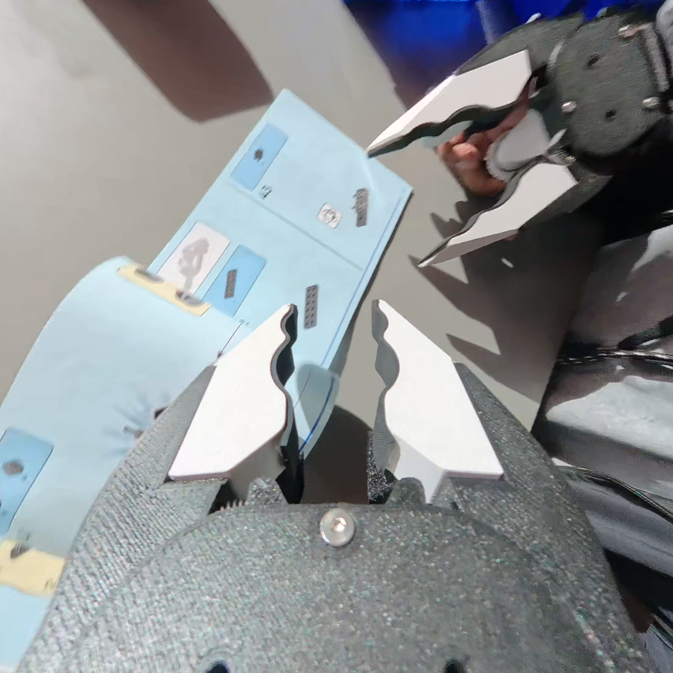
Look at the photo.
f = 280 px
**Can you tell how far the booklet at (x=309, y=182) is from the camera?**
214mm

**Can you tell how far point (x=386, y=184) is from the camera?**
238mm

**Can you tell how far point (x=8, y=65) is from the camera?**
158mm

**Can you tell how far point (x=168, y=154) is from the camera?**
182mm

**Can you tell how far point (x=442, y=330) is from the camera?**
242mm

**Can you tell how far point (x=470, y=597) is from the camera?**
43mm

